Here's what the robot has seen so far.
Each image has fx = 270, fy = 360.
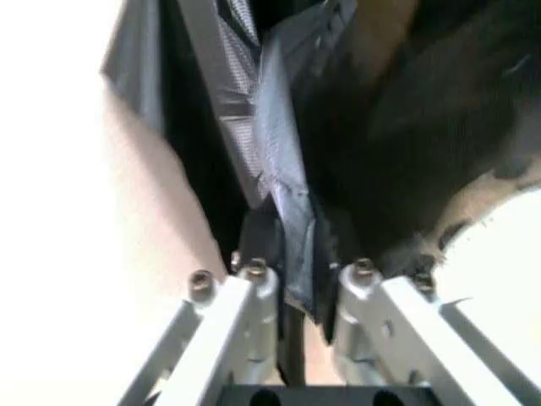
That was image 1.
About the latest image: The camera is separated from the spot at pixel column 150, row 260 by two hundred millimetres.
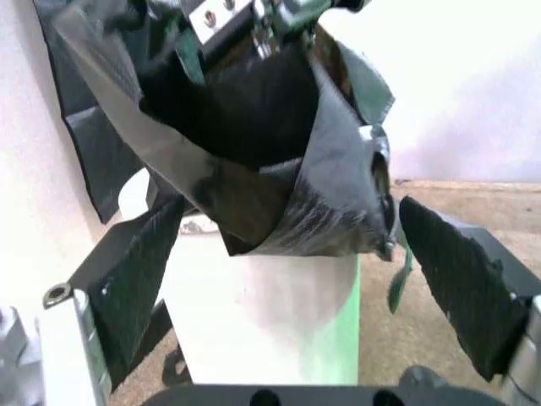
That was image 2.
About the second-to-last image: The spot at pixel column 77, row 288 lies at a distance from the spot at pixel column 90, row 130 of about seventy-five millimetres.
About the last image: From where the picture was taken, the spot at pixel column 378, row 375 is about three hundred eighty-nine millimetres away.
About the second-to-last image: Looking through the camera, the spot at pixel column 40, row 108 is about one hundred fifty-six millimetres away.
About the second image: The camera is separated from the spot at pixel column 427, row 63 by six hundred ninety-one millimetres.
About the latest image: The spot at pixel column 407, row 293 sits four hundred ninety-seven millimetres from the camera.
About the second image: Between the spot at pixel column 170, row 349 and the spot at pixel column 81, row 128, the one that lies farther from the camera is the spot at pixel column 170, row 349.
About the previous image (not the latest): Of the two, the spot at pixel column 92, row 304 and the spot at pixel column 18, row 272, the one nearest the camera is the spot at pixel column 18, row 272.
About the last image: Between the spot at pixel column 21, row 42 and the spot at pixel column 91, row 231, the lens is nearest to the spot at pixel column 21, row 42.
